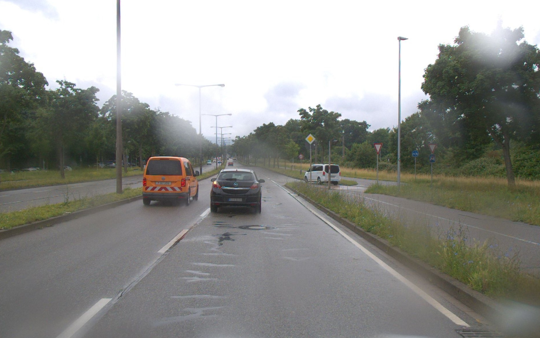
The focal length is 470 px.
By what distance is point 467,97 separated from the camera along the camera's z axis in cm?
3109

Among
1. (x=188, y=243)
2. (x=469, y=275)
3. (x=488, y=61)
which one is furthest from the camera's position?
(x=488, y=61)

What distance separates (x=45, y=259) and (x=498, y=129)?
36970mm

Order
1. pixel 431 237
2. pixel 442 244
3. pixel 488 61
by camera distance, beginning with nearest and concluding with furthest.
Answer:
pixel 442 244, pixel 431 237, pixel 488 61

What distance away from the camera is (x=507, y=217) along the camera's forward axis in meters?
12.3

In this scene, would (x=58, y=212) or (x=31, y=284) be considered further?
(x=58, y=212)

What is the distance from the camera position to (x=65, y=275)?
6462mm

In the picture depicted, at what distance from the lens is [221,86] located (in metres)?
53.2

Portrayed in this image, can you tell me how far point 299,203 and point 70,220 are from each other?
9846mm

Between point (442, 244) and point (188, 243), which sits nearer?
point (442, 244)

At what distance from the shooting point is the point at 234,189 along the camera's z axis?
1443cm

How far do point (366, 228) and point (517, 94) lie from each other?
24.5m

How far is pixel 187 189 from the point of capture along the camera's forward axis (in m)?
17.2

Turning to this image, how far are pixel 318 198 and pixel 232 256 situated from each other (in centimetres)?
1162

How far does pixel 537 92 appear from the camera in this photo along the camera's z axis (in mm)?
33311

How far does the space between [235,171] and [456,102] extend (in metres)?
23.3

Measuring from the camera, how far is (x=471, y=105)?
3101cm

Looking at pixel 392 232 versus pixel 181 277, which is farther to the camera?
pixel 392 232

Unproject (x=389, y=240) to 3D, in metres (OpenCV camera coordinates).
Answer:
(2.33, 1.34, 9.08)

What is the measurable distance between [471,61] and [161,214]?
2410 centimetres

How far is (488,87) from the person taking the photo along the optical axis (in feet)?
103

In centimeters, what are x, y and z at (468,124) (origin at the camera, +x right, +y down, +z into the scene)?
(1527, -325, 3569)

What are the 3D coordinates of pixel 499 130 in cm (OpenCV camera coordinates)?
(1828, -290, 3697)
